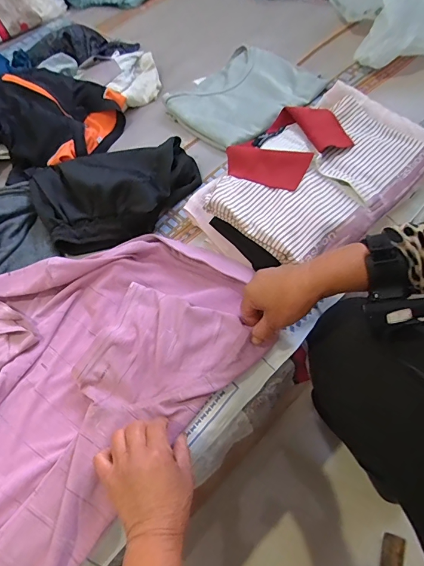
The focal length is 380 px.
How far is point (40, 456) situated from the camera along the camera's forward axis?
442mm

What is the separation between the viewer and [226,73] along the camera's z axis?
77.4cm

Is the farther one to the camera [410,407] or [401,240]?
[410,407]

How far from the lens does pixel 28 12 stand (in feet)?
3.468

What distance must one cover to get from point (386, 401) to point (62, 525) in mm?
392

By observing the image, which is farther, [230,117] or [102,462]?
[230,117]

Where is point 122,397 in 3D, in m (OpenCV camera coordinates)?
(-0.112, 0.143, 0.463)

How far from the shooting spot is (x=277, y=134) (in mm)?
610

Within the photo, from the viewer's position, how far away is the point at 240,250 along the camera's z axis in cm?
54.6

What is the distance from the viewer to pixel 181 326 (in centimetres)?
49.2

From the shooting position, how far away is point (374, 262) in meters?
0.384

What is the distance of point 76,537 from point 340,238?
484 mm

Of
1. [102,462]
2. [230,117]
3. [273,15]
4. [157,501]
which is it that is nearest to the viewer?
[157,501]

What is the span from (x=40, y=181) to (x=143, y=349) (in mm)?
359

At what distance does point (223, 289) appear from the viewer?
530 millimetres

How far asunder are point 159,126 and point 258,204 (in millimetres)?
353

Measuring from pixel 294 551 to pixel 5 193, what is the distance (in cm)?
85.6

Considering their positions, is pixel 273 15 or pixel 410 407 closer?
pixel 410 407

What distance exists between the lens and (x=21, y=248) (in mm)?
611

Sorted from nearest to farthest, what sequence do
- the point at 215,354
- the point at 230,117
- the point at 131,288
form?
the point at 215,354 < the point at 131,288 < the point at 230,117

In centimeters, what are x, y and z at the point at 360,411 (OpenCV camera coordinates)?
(18.2, 15.9, 47.1)

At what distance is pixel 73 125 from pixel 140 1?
2.075ft

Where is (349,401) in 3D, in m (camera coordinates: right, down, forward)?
(0.170, 0.148, 0.476)
